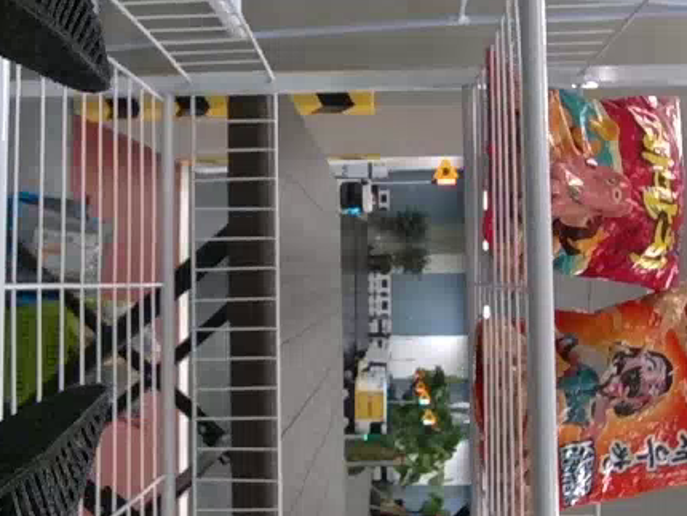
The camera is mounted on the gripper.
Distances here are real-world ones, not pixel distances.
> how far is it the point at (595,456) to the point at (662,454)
about 5.6 centimetres
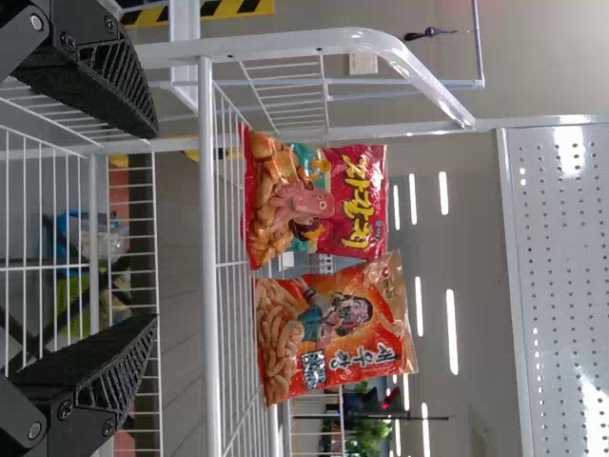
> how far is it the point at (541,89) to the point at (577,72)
about 14.6 centimetres
